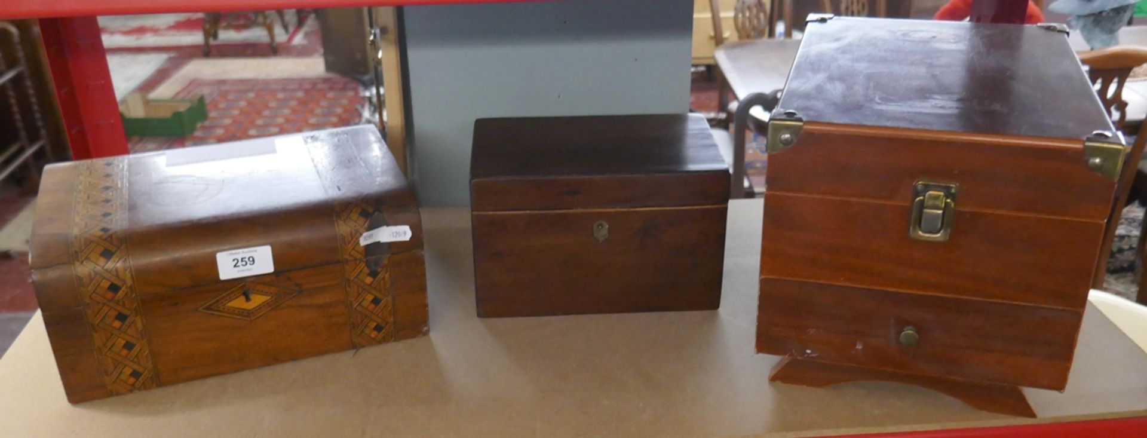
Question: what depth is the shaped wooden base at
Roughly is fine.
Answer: 1.01 metres or so.

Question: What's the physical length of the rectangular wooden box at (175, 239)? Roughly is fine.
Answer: Somewhere around 0.29 metres.

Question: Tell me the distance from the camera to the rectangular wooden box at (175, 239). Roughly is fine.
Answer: That's 0.99 metres.

